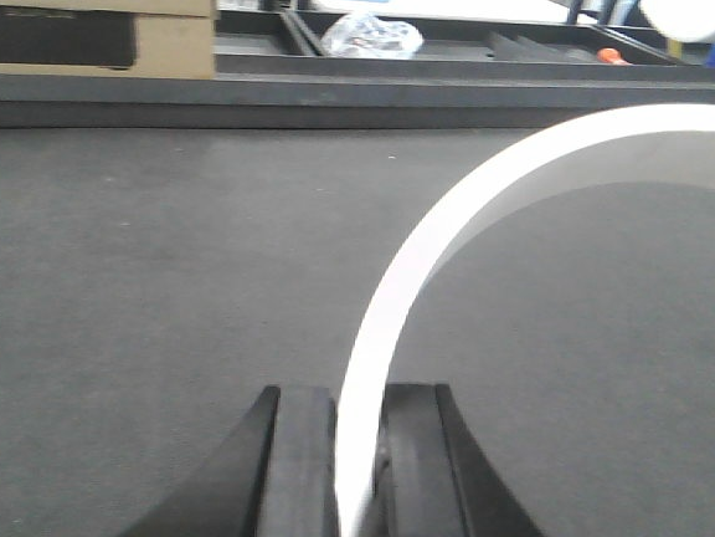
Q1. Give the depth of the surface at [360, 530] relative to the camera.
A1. 9.6cm

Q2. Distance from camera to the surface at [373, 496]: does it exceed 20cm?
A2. no

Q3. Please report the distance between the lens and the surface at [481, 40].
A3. 203.9cm

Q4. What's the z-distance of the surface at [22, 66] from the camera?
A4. 83.3cm

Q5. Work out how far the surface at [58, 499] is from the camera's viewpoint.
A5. 39.9cm

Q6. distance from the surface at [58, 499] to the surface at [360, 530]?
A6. 37.4cm

